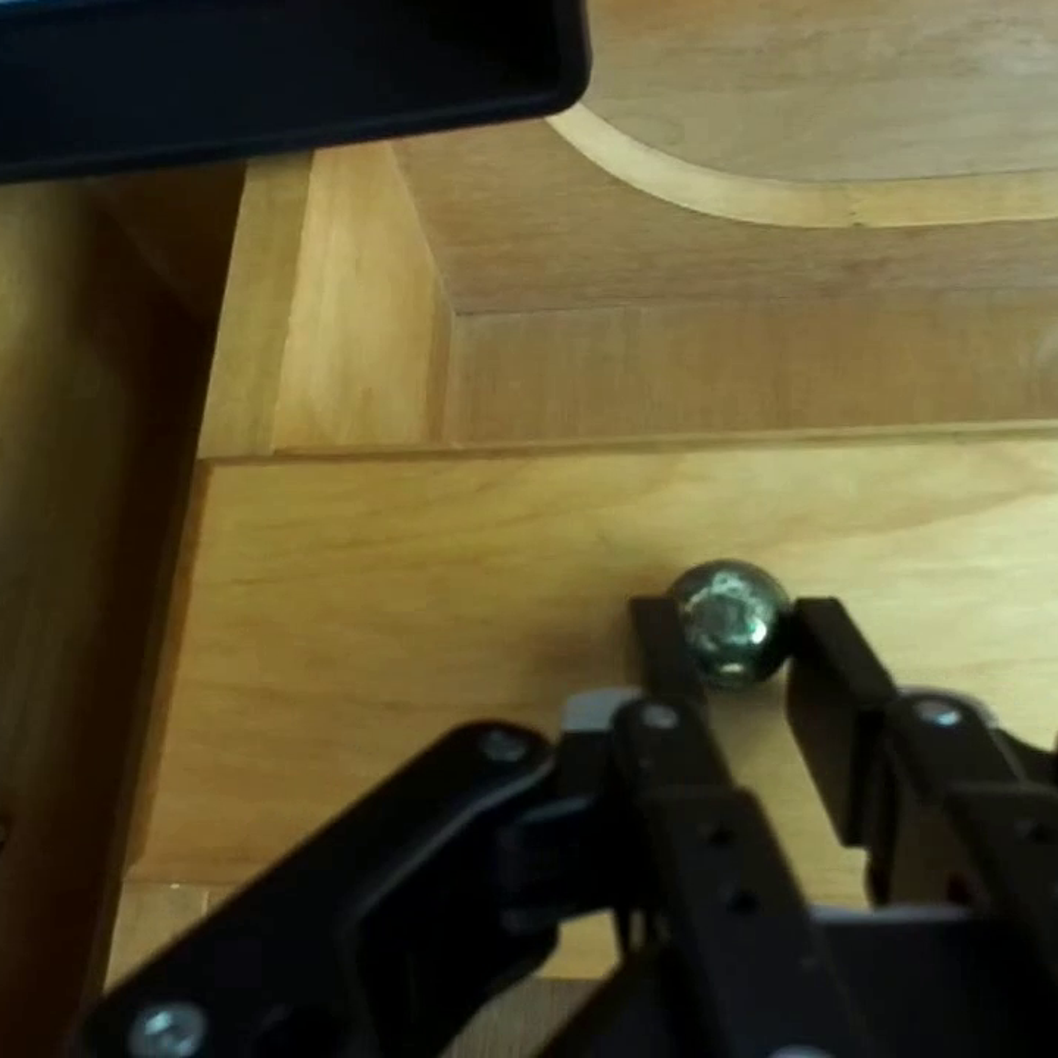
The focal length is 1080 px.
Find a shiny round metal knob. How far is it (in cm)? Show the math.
Location: (732, 619)
Edges: (717, 562), (761, 680)
Size in the image = √((761 - 717)² + (680 - 562)²) = 126 px
Physical size ≈ 2.0 cm
Depth = focal length · physical size / size in the image = 1080 · 2.0 / 126 = 17.1 cm
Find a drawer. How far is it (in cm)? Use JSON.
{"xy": [425, 588], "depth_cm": 19.6}
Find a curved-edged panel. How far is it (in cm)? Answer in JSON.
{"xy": [1001, 103], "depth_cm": 32.4}
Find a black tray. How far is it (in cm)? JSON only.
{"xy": [249, 125], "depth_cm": 25.1}
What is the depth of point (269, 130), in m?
0.249
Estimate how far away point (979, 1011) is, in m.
0.085
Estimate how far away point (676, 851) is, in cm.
9.5
